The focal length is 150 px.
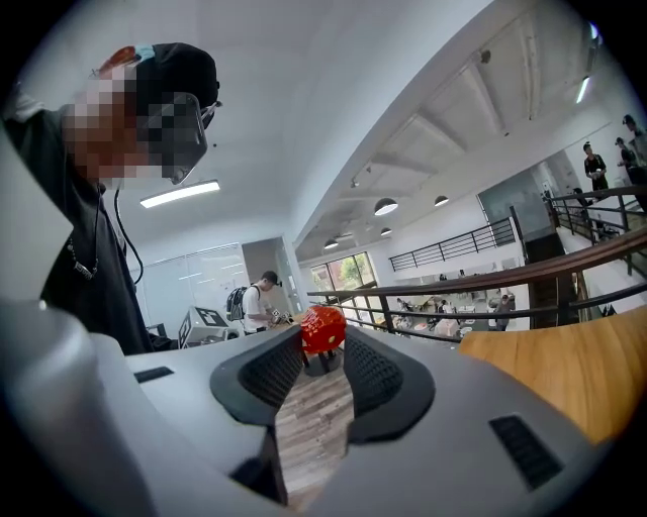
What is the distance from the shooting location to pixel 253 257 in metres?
2.670

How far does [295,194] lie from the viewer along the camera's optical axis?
2326 millimetres

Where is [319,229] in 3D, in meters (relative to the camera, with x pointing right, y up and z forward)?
(-0.166, 0.975, 5.339)

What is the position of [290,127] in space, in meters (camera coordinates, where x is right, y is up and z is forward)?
(-0.456, 1.741, 1.674)

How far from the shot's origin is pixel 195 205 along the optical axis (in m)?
2.191

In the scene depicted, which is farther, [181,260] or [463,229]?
[463,229]

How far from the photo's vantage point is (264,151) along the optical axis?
201.0 centimetres

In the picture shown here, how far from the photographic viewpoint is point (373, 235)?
6.090 m

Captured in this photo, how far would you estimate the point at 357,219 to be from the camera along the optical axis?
561.8cm

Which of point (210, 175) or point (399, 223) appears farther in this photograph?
point (399, 223)

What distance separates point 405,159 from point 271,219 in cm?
342.0

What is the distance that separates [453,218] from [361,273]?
13.639ft

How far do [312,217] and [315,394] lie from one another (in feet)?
6.667

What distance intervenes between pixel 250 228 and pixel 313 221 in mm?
1309

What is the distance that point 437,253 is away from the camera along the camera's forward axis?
491.2cm

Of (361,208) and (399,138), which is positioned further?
(361,208)

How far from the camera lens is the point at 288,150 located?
6.715ft

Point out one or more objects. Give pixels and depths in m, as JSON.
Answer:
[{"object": "strawberry", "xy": [324, 328], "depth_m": 0.100}]
